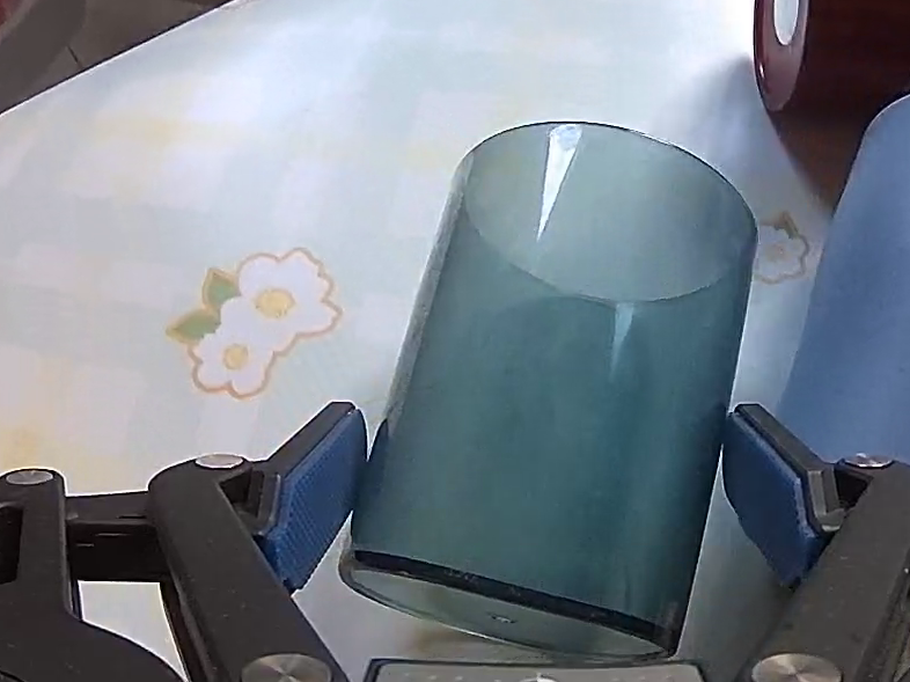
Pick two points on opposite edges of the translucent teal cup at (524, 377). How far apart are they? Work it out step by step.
Physical span ≈ 5.3 cm
Endpoints: (403, 349), (722, 424)
Apparent span = √((722 - 403)² + (424 - 349)²) = 328 px
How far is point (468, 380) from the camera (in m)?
0.128
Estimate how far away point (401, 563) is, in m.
0.118
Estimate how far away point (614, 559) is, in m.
0.118
